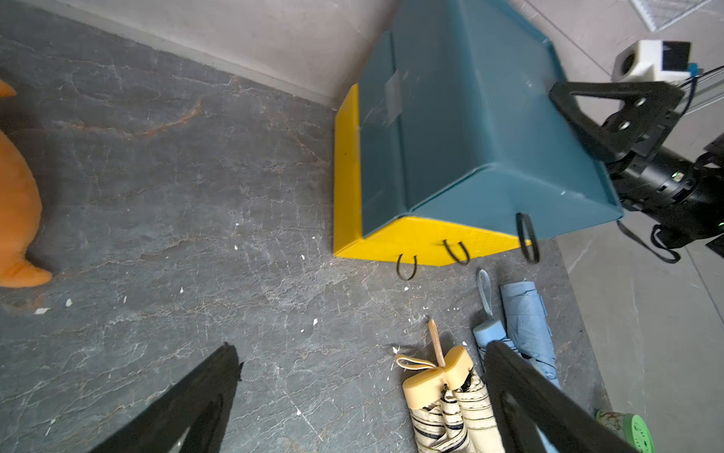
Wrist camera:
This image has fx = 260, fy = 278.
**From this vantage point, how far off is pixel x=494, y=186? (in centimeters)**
17.3

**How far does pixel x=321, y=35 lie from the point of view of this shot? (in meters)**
0.338

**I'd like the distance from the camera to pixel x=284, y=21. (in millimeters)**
316

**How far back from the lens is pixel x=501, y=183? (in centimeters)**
16.9

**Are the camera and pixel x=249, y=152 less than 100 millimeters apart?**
nope

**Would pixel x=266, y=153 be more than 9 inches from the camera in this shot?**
yep

